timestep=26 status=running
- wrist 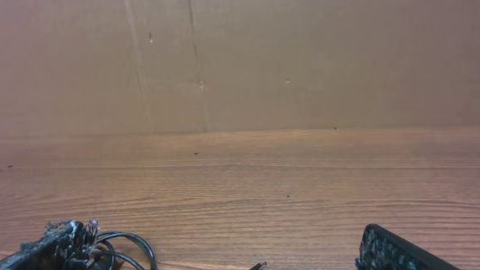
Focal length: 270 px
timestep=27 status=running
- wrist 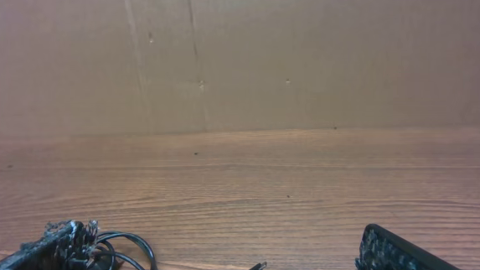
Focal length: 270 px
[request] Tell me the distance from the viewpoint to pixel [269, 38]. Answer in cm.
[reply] ~56.0 cm
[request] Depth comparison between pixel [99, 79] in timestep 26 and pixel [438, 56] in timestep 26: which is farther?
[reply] pixel [99, 79] in timestep 26
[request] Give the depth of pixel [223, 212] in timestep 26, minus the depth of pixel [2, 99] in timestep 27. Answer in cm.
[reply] -30.7 cm
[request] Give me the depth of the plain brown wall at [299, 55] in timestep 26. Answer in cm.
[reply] ~56.5 cm
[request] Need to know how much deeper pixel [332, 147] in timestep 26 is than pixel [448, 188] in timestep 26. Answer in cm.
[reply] ~13.6 cm
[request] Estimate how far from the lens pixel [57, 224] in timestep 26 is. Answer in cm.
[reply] ~39.0 cm
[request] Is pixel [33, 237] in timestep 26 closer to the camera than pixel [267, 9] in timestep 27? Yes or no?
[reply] yes
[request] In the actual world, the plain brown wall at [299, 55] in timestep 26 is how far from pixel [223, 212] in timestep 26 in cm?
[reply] ~35.9 cm
